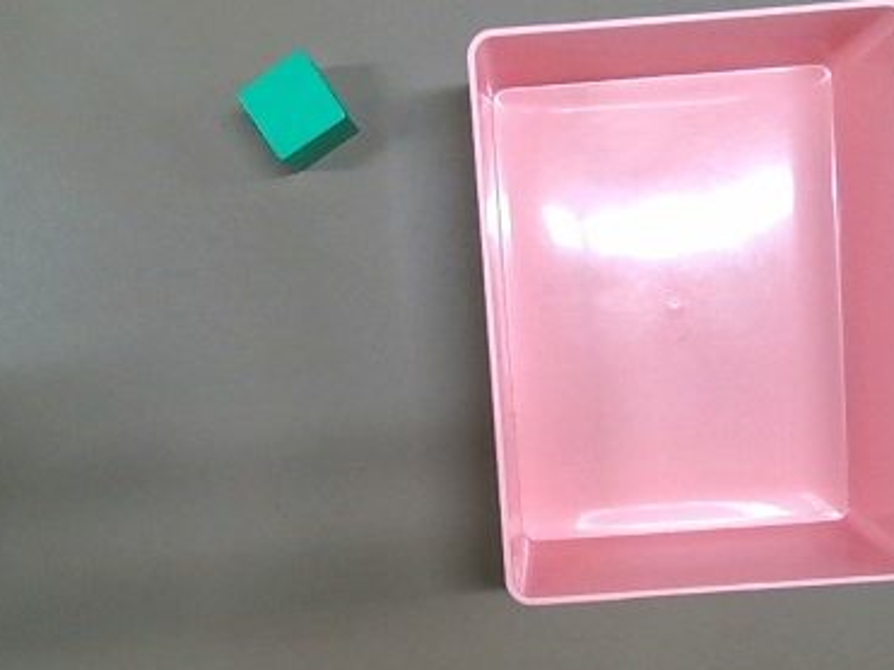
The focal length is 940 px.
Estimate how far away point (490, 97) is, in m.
0.588
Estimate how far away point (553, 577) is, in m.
0.565
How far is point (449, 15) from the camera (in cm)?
59.9
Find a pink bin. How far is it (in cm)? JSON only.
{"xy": [883, 288], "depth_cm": 55.2}
